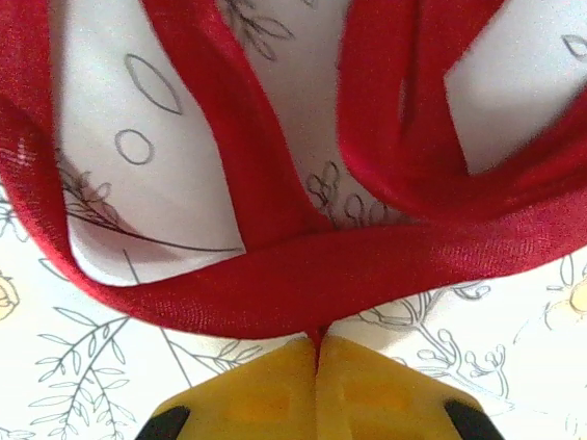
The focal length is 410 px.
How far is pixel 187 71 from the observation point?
6.4cm

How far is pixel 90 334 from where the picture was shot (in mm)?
89

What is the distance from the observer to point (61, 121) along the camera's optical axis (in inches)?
2.66

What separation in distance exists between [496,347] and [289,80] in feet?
0.264

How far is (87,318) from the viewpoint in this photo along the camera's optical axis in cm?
8.7

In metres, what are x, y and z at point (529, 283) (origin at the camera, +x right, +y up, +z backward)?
(0.053, -0.014, -0.089)

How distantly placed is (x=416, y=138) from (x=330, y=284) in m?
0.031

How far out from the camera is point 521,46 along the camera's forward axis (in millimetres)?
65

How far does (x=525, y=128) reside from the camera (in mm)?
72

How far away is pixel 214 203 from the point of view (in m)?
0.076

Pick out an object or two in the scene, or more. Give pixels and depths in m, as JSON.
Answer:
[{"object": "ribbon", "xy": [388, 261], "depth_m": 0.077}]

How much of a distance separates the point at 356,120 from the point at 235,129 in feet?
0.068

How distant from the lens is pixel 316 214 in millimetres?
77

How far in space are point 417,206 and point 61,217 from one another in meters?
0.065

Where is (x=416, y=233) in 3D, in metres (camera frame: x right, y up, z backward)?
(0.023, -0.003, -0.076)
